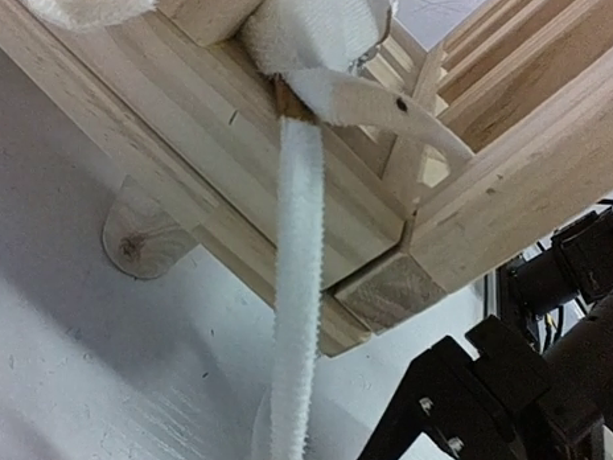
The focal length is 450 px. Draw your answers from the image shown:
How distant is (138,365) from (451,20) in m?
0.532

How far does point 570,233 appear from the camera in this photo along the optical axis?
0.391m

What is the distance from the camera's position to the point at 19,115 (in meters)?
0.186

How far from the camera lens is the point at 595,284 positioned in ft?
1.200

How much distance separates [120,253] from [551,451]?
0.594 ft

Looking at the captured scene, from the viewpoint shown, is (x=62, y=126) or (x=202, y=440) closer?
(x=202, y=440)

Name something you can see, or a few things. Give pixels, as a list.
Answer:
- white tie [295,270]

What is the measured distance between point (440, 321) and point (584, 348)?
0.207 metres

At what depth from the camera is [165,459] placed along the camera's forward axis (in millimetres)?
152

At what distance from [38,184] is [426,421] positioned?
0.186 meters

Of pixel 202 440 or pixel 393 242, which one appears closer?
pixel 393 242

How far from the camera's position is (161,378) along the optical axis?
171mm

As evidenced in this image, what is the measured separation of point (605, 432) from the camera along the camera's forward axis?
4.50 inches

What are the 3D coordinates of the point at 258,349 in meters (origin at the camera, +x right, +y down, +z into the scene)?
(-0.023, 0.058, 0.214)

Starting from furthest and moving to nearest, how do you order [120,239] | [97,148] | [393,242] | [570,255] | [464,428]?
[570,255], [97,148], [120,239], [464,428], [393,242]

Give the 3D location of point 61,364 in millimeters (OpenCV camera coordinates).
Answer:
(-91, 49, 145)

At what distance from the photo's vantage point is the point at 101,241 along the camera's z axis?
18.6 centimetres

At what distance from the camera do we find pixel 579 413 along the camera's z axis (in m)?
0.111
